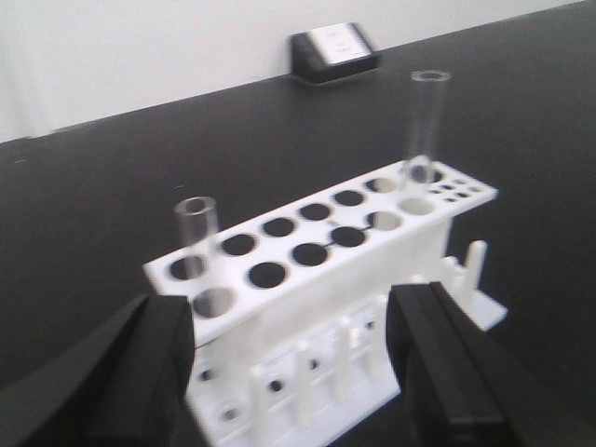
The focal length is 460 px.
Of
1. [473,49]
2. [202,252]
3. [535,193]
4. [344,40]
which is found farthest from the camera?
[473,49]

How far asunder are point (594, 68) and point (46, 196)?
0.880 metres

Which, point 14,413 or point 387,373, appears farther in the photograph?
point 387,373

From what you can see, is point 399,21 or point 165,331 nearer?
point 165,331

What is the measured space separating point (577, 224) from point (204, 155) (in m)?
0.428

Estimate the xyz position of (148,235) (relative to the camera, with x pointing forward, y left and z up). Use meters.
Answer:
(0.464, 0.140, -0.031)

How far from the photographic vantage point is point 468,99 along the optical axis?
722 millimetres

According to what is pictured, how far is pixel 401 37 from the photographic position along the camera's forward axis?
1002mm

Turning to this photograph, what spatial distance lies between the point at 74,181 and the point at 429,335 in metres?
0.555

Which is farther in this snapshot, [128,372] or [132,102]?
[132,102]

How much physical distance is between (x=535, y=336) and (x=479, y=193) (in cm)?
11.6

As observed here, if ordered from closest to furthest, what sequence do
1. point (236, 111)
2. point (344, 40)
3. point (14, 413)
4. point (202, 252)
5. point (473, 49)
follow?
point (14, 413)
point (202, 252)
point (236, 111)
point (344, 40)
point (473, 49)

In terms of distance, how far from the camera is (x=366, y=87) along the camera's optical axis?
0.796 meters

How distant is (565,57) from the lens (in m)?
0.860

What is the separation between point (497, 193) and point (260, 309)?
354mm

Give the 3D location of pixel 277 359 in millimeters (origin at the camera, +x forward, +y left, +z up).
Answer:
(300, 7, -101)

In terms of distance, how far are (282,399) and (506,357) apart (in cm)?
22.8

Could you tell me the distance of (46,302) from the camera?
1.278 feet

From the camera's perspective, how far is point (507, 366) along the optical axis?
0.083 metres

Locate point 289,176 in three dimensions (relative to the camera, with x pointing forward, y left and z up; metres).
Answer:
(0.548, -0.002, 0.034)

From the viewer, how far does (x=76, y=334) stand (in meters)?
0.355

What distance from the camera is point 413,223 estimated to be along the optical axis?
0.967 ft

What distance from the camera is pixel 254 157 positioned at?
59.6 centimetres
